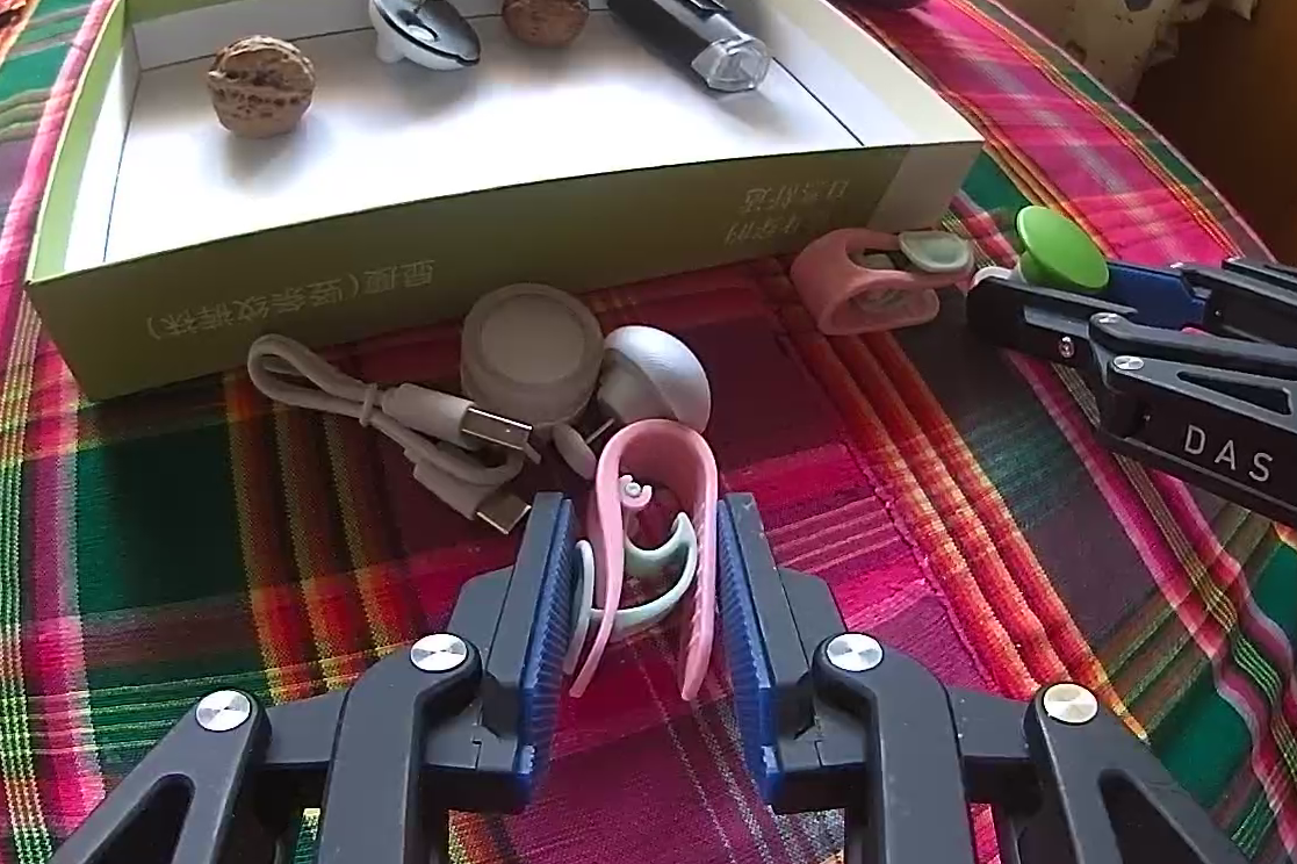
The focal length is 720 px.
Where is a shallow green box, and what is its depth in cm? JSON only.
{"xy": [625, 192], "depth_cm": 14.3}
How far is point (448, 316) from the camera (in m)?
0.149
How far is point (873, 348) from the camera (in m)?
0.176
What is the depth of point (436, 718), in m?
0.069
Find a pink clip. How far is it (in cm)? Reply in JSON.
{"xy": [850, 296], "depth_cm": 16.2}
